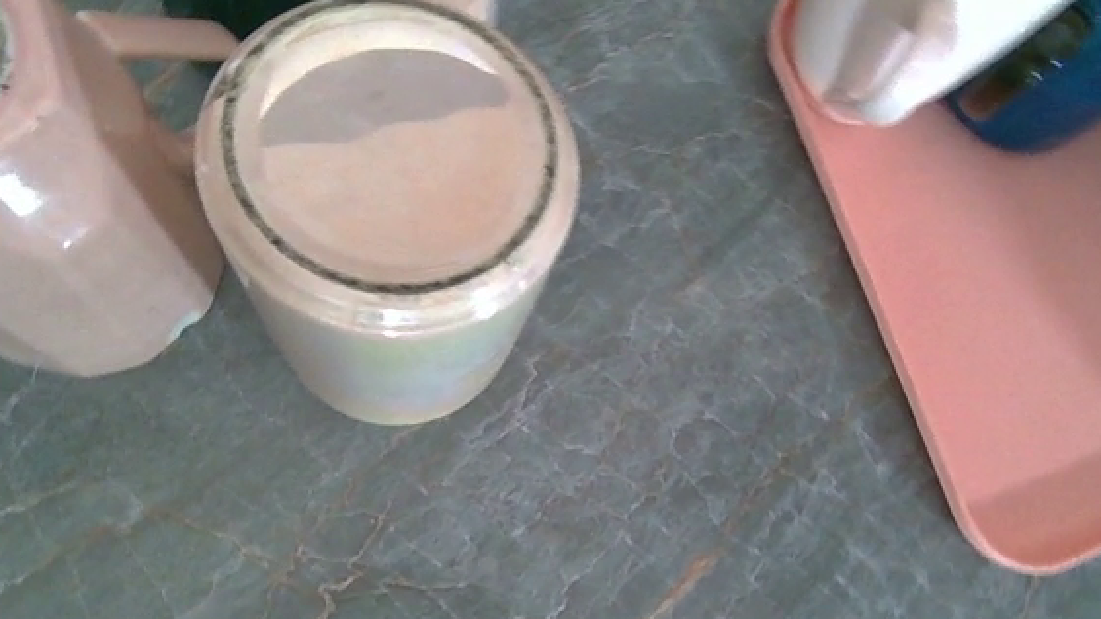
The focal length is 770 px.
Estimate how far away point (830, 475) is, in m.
0.30
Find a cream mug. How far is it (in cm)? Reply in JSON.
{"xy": [391, 163], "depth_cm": 16.8}
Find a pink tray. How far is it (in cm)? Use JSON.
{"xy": [1033, 284], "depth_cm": 33.9}
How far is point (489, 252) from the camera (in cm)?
16.7
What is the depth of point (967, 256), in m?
0.33
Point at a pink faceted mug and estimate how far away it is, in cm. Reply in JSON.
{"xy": [86, 254], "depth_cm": 18.9}
